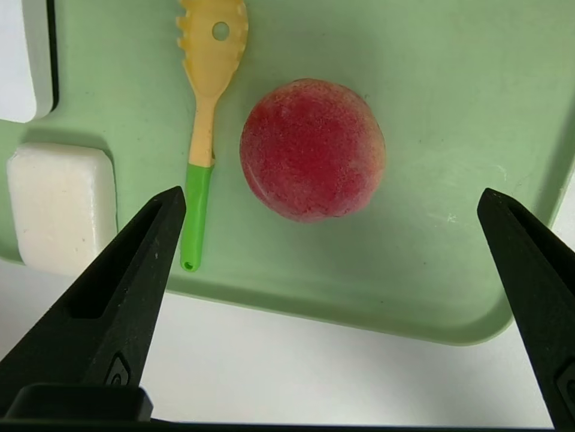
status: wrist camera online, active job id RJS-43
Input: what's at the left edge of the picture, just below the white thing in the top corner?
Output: a white, soap-like block
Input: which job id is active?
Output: RJS-43
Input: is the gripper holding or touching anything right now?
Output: no, its jaws are open and it isn't holding anything.
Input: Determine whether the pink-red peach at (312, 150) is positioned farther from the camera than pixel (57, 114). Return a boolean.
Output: false
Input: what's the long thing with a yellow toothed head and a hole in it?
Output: it's a toy-like pasta server or spaghetti spoon.
